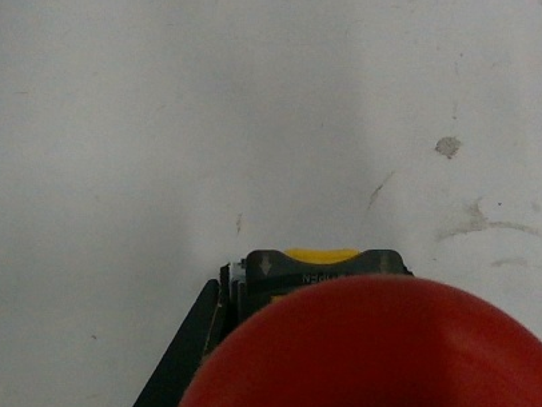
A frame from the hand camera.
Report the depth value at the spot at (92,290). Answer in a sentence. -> From where the picture was taken, the spot at (92,290) is about 112 mm away.
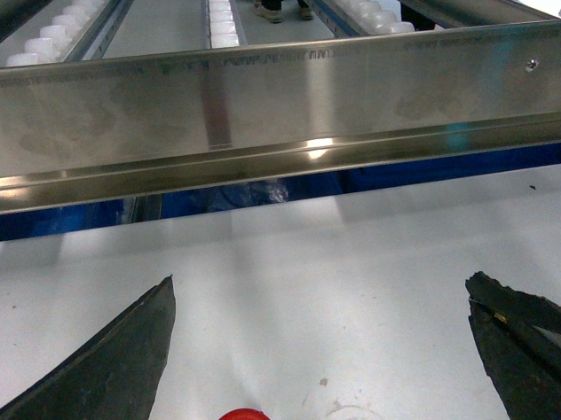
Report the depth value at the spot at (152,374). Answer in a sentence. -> From where the picture was taken, the spot at (152,374) is about 89 mm away.
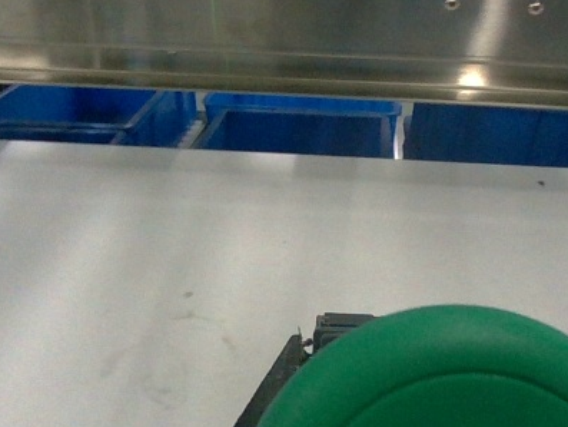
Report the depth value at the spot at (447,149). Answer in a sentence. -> From where the picture was taken, the spot at (447,149) is about 772 mm away.
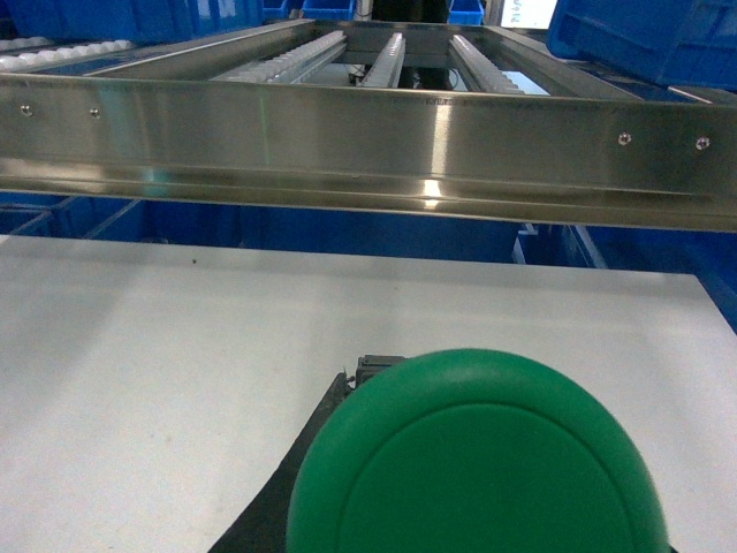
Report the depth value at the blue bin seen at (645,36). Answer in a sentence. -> From where the picture was taken, the blue bin seen at (645,36) is about 406 mm away.
